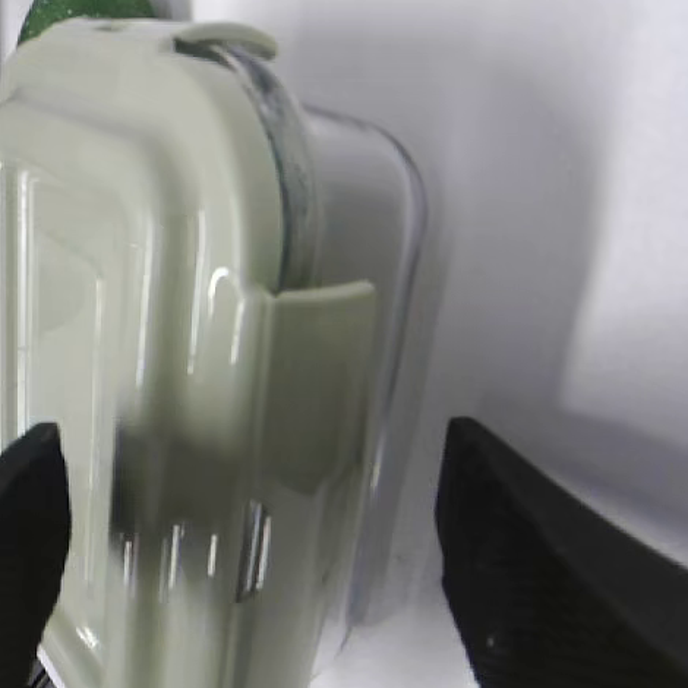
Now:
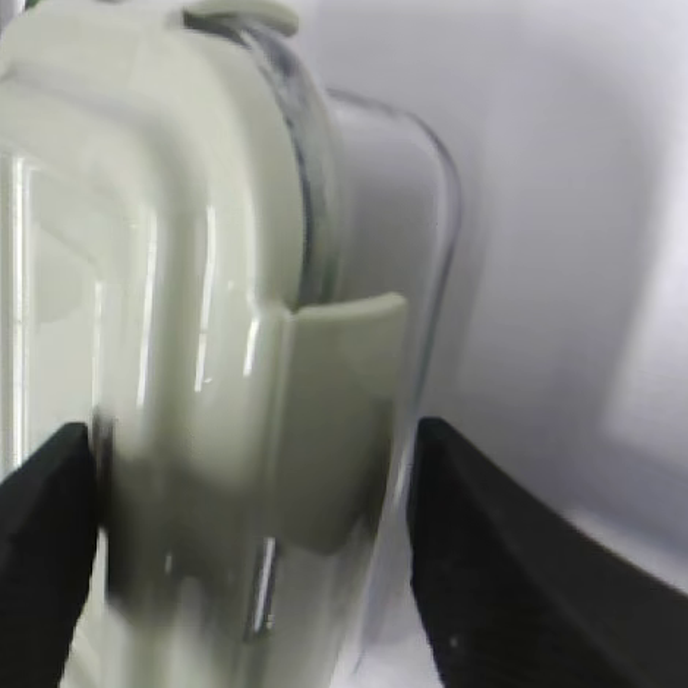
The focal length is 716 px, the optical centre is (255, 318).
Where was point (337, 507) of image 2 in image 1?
[321, 476]
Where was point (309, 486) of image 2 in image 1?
[296, 456]
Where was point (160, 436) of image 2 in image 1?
[157, 414]
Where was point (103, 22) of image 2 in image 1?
[104, 47]
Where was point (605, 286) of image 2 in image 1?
[556, 276]
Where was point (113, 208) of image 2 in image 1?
[116, 212]
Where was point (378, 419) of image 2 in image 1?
[356, 396]
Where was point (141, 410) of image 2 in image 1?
[139, 392]
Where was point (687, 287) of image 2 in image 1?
[625, 274]
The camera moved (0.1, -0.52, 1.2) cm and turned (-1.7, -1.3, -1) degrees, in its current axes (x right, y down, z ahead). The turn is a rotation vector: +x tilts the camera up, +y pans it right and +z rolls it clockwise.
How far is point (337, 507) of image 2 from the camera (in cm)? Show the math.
In image 1: (321, 476)
Lens distortion: small
Corrected for the turn = (321, 476) rotated by (1.7, 1.3, 1) degrees = (334, 455)
Parallax in y = 455 − 507 = -52 px
Pixels from centre = 455 − 318 = 137 px
Depth = (focal length × move down − pixels from centre × move ahead) / parallax = (716 × (-0.52) − 137 × 1.2) / (-52) = (-372.32 − 164.4) / (-52) = -536.72 / (-52) = 10.3 cm
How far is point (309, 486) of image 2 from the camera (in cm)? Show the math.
In image 1: (296, 456)
Lens distortion: small
Corrected for the turn = (296, 456) rotated by (1.7, 1.3, 1) degrees = (310, 435)
Parallax in y = 435 − 486 = -51 px
Pixels from centre = 435 − 318 = 117 px
Depth = (focal length × move down − pixels from centre × move ahead) / parallax = (716 × (-0.52) − 117 × 1.2) / (-51) = (-372.32 − 140.4) / (-51) = -512.72 / (-51) = 10.1 cm
